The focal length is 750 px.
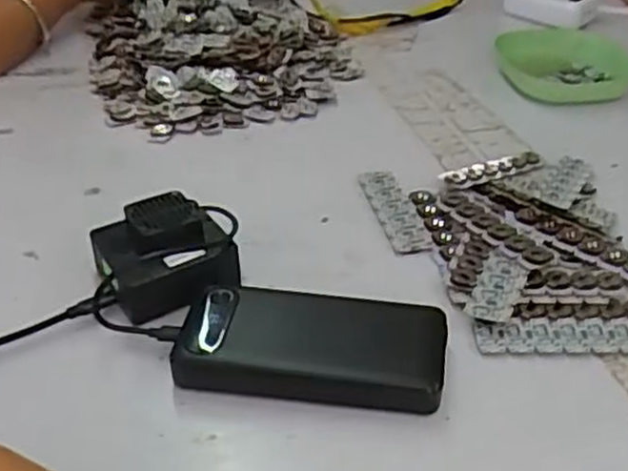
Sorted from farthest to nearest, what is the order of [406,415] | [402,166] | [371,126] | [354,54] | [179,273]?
[354,54] > [371,126] > [402,166] > [179,273] > [406,415]

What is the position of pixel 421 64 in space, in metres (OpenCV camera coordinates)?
(0.121, -0.191, 0.830)

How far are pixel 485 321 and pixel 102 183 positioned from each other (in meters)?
0.331

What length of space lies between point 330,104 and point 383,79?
9.4cm

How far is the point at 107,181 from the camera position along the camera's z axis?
0.620 m

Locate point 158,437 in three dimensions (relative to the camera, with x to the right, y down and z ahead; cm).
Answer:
(-8.4, 11.0, 41.6)

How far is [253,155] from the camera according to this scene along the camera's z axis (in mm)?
655

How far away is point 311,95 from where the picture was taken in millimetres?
735

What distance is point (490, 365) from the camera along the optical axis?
1.490 ft

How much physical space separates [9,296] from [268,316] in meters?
0.280

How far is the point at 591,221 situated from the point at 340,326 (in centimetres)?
24.5

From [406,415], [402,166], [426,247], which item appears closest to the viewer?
[406,415]

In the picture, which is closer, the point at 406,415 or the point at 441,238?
the point at 406,415

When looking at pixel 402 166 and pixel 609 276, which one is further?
pixel 402 166

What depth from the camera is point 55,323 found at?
476mm

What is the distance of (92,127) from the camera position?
0.689 metres

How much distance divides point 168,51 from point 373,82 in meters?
0.210

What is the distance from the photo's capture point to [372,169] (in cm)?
64.0

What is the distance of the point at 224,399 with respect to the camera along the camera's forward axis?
43.5 centimetres

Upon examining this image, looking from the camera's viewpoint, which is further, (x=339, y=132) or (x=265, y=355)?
(x=339, y=132)

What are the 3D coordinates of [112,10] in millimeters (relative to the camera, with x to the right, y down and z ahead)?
(-222, -250, 868)

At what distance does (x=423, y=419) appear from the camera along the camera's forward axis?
421 millimetres

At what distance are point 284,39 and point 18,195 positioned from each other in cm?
32.4
